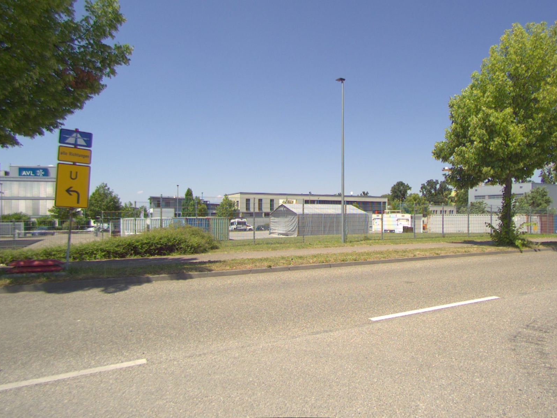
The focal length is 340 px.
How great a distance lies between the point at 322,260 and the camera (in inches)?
356

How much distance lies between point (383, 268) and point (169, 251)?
22.8 ft

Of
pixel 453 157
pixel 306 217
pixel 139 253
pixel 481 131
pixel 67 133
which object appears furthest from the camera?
pixel 306 217

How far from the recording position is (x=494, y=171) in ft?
42.8

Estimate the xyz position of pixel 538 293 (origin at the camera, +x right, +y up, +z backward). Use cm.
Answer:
(483, -150, -609)

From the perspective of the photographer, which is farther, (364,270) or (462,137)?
(462,137)

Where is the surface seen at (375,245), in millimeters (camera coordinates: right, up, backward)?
(3919, -1421, -13554)

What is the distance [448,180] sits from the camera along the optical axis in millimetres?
15993

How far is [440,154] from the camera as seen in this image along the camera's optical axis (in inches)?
621

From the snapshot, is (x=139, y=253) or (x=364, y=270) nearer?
(x=364, y=270)

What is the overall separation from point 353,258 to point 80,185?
22.3 ft

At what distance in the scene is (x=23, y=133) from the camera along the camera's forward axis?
23.1ft

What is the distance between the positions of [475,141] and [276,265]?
932 centimetres

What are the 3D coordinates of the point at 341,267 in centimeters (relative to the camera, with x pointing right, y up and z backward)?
(159, -142, -854)

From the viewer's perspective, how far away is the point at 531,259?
34.2ft

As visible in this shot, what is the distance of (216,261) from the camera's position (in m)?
8.47

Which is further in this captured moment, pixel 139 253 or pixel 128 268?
pixel 139 253

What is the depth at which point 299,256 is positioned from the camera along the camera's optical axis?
933 centimetres

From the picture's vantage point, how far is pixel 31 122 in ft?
24.7

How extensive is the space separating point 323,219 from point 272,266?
125ft

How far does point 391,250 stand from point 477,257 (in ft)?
9.10

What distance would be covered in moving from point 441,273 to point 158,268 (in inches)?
252

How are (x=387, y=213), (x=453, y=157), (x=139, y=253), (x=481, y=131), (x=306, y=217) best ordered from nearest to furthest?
(x=139, y=253) < (x=481, y=131) < (x=453, y=157) < (x=306, y=217) < (x=387, y=213)
